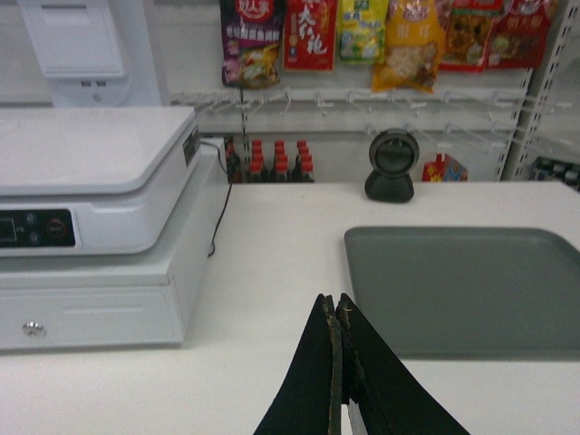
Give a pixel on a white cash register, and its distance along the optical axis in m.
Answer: <91, 227>, 0.320 m
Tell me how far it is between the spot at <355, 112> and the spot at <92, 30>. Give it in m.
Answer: The vector from the spot at <355, 112> to the spot at <92, 30> has a length of 0.773 m.
